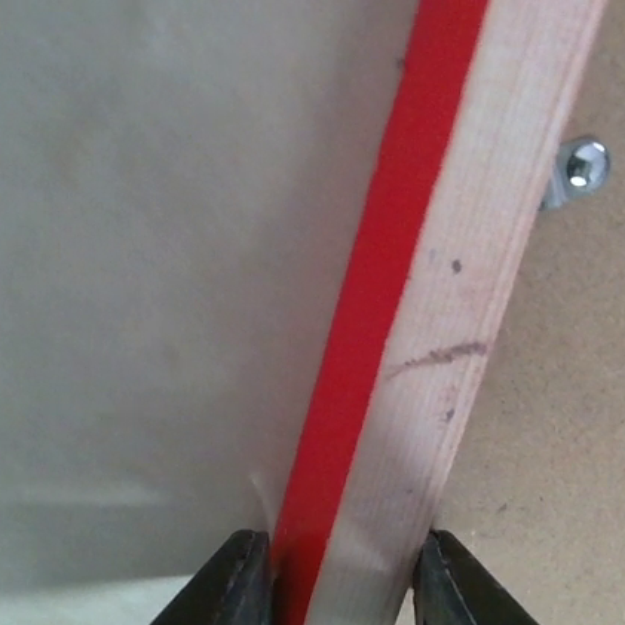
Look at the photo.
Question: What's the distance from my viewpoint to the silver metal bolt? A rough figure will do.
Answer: approximately 83 mm

